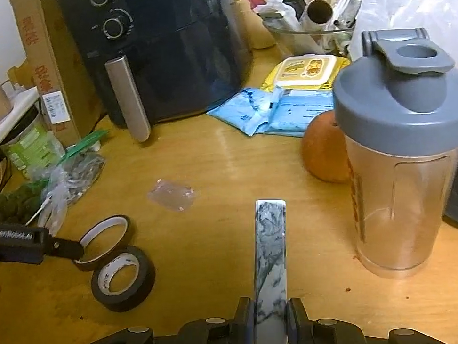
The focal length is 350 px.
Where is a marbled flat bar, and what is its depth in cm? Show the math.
Pixel: (270, 252)
Edges: (253, 301), (286, 301)
Span in pixels = 286 - 253 = 33 px
True span ≈ 1.3 cm
Depth = focal length · true span / span in pixels = 350 · 1.3 / 33 = 13.8 cm
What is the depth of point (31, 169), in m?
0.515
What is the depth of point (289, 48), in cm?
53.4
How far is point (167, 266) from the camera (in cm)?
36.6
